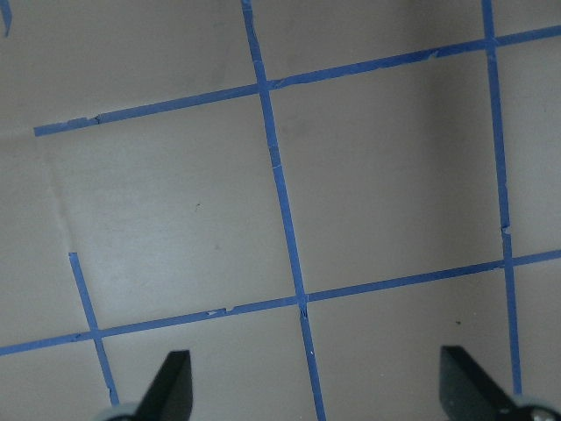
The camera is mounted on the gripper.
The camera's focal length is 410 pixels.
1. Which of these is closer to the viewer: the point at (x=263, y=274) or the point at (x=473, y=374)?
the point at (x=473, y=374)
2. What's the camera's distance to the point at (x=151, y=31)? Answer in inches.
about 16.4 inches
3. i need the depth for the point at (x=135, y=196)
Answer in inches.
about 17.7 inches
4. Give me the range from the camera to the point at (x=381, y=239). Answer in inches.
about 18.1 inches
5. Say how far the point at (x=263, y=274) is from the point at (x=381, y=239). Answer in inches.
about 5.5 inches
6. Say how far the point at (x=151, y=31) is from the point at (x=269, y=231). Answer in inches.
about 9.6 inches
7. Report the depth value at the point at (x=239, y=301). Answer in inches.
about 18.7 inches
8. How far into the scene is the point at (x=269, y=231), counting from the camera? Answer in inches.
about 18.0 inches
